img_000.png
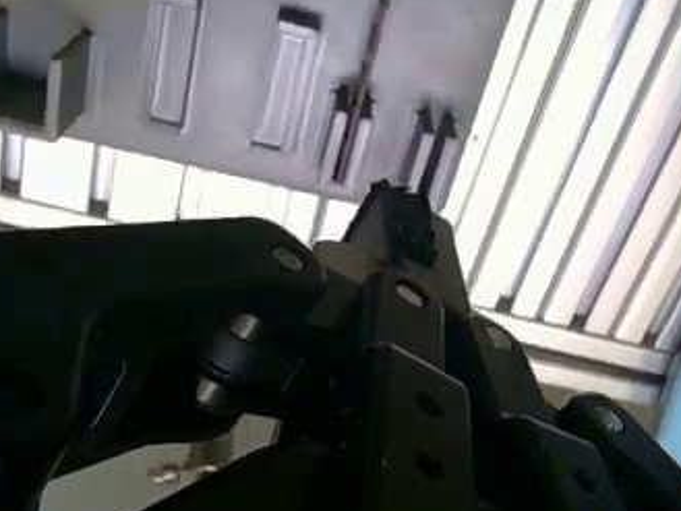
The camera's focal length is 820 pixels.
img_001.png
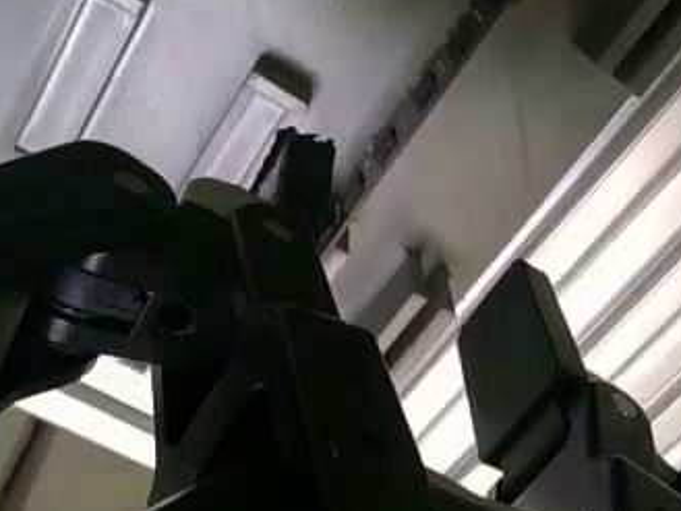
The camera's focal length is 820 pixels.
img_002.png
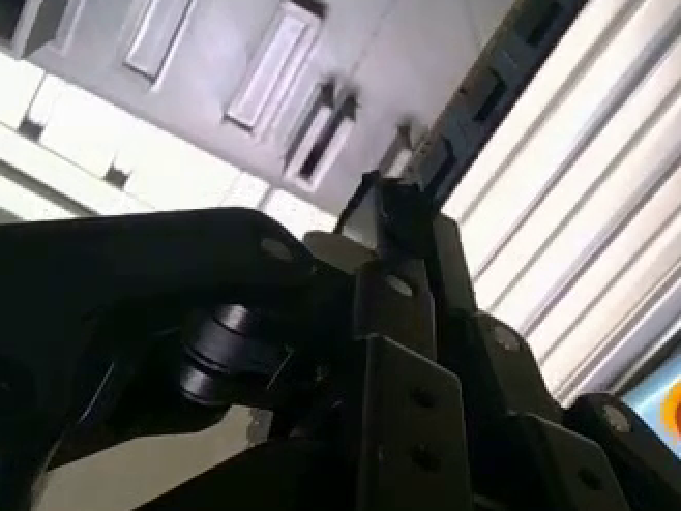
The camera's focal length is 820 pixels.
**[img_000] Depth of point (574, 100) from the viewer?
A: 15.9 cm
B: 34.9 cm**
B

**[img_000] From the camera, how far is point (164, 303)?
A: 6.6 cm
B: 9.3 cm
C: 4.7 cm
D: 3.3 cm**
B

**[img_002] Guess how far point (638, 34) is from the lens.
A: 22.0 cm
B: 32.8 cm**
B

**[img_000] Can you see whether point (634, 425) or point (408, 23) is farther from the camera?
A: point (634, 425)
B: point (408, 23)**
B

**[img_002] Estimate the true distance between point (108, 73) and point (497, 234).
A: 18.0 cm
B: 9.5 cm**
A

